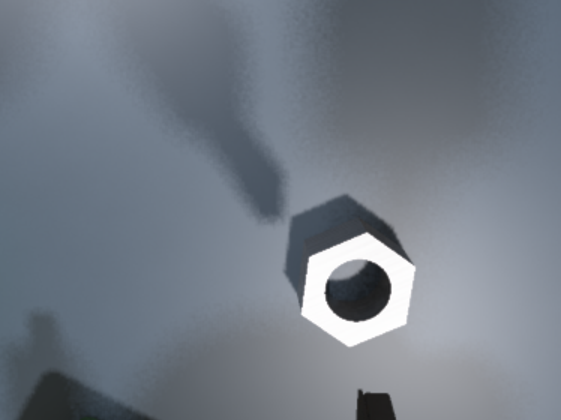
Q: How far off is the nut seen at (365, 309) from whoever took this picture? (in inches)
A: 8.5
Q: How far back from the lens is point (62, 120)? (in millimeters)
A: 204
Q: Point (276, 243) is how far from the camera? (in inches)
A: 8.5
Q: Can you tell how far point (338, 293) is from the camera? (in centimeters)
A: 22.1
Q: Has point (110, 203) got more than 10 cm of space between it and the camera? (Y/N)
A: Y
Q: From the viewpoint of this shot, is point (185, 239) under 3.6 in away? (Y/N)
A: N
